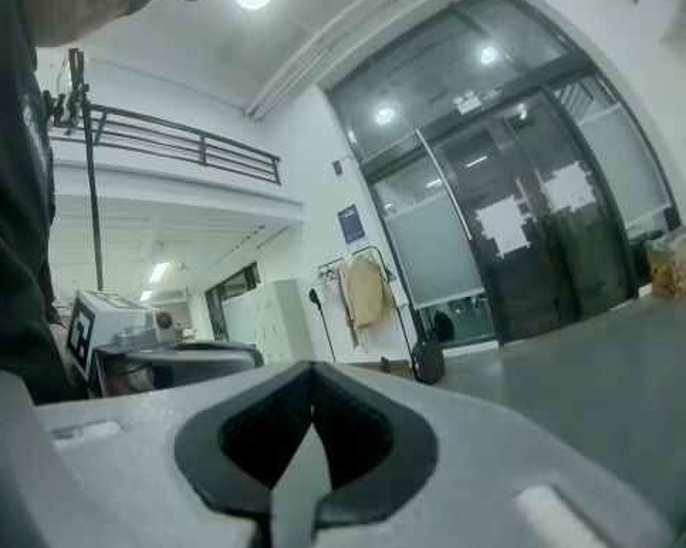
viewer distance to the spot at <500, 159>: 6 feet
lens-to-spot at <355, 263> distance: 8 feet
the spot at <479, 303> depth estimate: 7 feet
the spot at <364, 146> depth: 9 feet
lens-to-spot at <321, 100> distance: 9 feet
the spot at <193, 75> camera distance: 6 feet
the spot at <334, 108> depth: 9 feet
